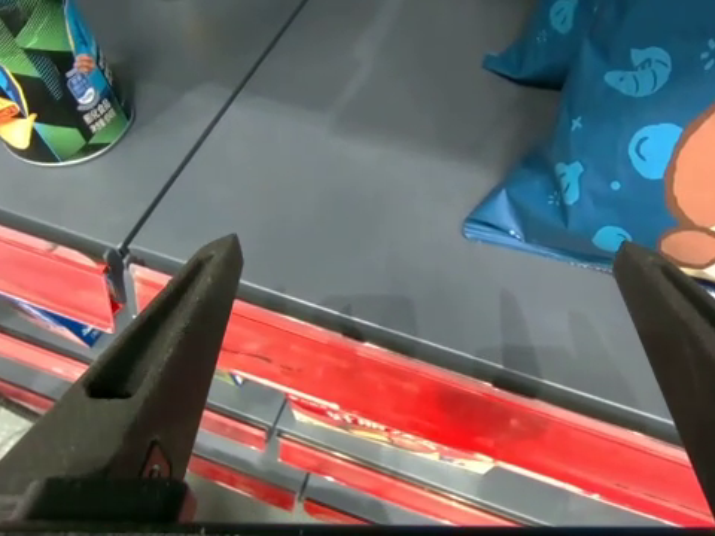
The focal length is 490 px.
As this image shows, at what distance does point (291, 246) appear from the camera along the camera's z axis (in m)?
0.240

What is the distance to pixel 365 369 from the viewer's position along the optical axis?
0.217m

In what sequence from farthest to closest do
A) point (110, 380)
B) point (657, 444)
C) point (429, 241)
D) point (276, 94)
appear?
point (276, 94), point (429, 241), point (657, 444), point (110, 380)

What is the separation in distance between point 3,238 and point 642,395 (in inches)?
11.98

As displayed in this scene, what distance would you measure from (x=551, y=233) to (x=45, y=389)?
113.7 centimetres

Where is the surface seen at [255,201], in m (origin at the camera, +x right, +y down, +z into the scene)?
(-0.051, -0.034, 0.255)

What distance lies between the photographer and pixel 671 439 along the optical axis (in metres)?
0.188

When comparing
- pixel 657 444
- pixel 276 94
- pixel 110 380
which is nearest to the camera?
pixel 110 380

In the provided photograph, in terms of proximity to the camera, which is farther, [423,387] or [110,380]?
[423,387]

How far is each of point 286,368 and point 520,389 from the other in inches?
4.19

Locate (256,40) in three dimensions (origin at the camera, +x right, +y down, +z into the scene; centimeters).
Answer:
(-6.5, -14.9, 32.5)

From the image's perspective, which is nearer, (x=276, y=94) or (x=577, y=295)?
(x=577, y=295)

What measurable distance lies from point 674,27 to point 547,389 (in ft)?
0.466

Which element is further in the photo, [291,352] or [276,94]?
[276,94]

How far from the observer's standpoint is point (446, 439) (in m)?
0.221

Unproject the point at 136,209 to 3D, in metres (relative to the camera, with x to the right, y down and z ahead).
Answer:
(-0.110, -0.029, 0.255)

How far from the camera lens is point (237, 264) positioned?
12.4 cm

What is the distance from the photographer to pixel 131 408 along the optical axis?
0.077m

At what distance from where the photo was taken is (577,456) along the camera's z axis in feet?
0.661

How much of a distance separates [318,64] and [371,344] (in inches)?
7.54

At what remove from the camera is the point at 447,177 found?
10.22 inches

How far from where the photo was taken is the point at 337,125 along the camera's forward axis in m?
0.282

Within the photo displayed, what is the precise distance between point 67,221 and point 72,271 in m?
0.026
